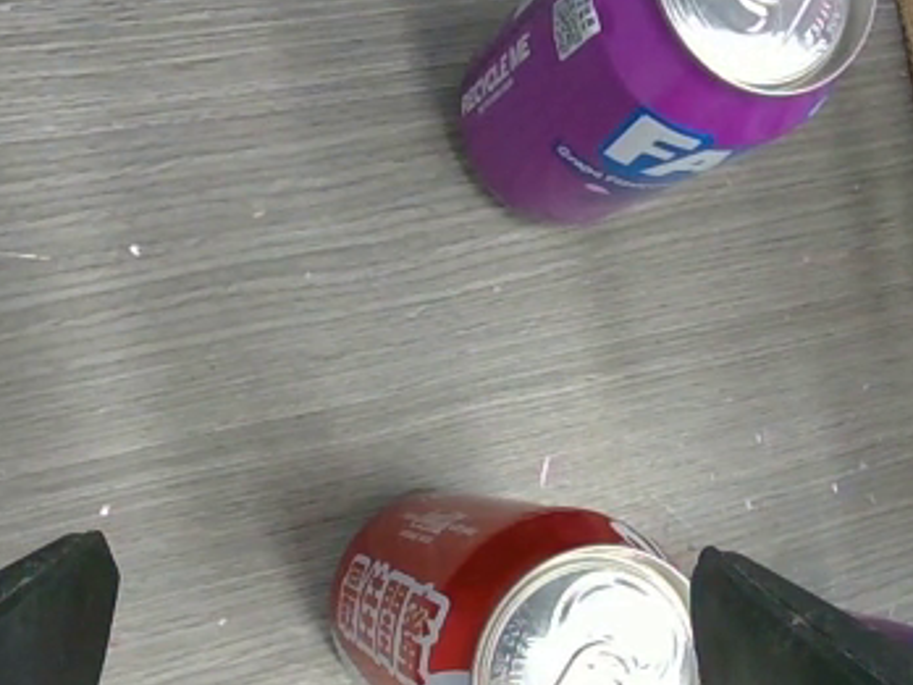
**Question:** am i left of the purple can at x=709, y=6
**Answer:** yes

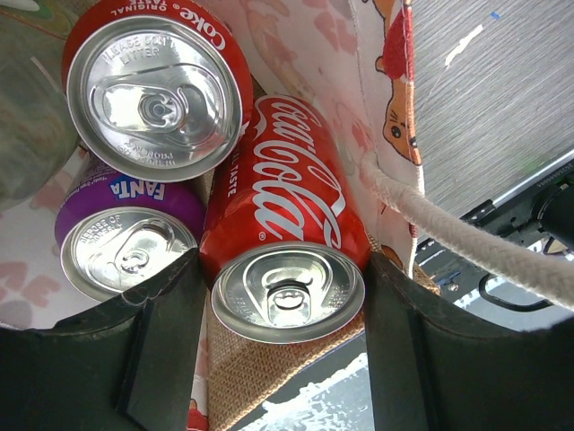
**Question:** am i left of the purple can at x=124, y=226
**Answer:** no

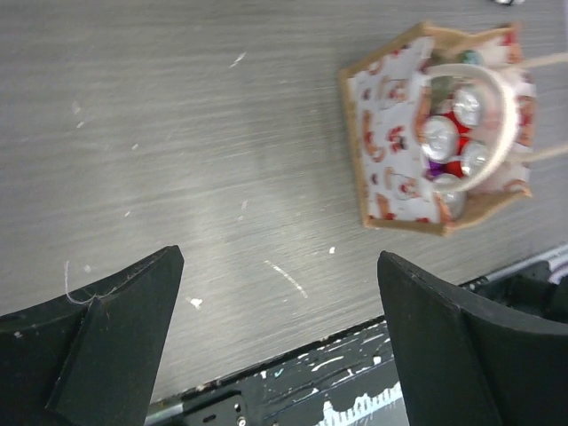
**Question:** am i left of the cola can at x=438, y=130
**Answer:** yes

